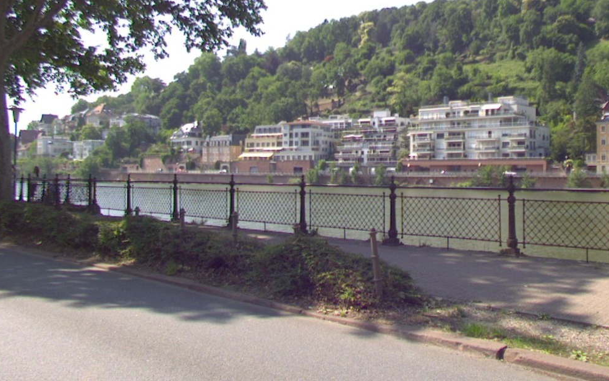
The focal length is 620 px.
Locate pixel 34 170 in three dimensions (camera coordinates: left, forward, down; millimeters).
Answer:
(12599, 29921, -960)

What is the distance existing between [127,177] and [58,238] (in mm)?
6731

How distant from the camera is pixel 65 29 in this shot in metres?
29.7

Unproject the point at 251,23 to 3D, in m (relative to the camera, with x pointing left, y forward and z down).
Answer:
(1.86, 21.90, -5.79)

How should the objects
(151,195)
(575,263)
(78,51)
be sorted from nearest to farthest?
(575,263)
(151,195)
(78,51)

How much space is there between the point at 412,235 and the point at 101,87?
2396cm

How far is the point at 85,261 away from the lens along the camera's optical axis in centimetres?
1096

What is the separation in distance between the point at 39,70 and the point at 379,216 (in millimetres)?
27457

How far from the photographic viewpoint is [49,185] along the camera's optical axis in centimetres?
2683

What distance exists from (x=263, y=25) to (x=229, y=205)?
9.29 metres

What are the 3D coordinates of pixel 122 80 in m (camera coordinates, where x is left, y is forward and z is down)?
(8.61, 29.72, -5.13)

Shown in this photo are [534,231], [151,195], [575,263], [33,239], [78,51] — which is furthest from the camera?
[78,51]

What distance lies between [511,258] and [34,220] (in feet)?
31.6

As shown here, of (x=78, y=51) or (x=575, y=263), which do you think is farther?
(x=78, y=51)

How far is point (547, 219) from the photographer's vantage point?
960 cm

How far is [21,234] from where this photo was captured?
14.1 meters

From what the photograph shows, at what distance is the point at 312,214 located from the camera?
13.3m

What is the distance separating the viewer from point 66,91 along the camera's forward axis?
33.5 m

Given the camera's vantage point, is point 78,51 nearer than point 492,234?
No

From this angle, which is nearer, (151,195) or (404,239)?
(404,239)

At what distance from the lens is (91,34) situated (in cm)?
3342

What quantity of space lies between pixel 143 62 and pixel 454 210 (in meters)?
23.6

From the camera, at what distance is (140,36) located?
26547mm
